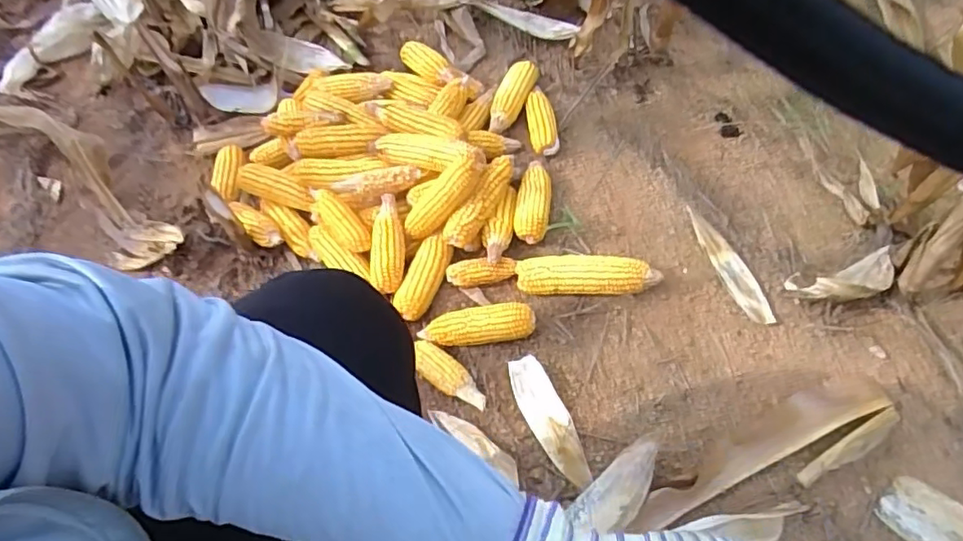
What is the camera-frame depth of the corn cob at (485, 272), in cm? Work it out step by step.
Edges: (445, 276), (516, 265)
Real span across the view ≈ 10.8 cm
Span in the image = √((516 - 445)² + (276 - 265)²) = 72 px
Focal length ≈ 590 px
Depth = focal length · real span / span in the image = 590 · 10.8 / 72 = 88.5 cm
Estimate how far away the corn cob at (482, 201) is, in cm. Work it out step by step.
Edges: (512, 156), (450, 245)
Real span across the view ≈ 16.5 cm
Span in the image = √((512 - 450)² + (245 - 156)²) = 108 px
Depth = focal length · real span / span in the image = 590 · 16.5 / 108 = 90.1 cm
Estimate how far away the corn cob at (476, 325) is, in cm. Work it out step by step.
Edges: (417, 334), (536, 318)
Real span across the view ≈ 16.9 cm
Span in the image = √((536 - 417)² + (334 - 318)²) = 120 px
Depth = focal length · real span / span in the image = 590 · 16.9 / 120 = 83.1 cm
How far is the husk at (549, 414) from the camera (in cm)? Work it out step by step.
Edges: (515, 360), (587, 486)
Real span across the view ≈ 19.0 cm
Span in the image = √((587 - 515)² + (486 - 360)²) = 145 px
Depth = focal length · real span / span in the image = 590 · 19.0 / 145 = 77.3 cm
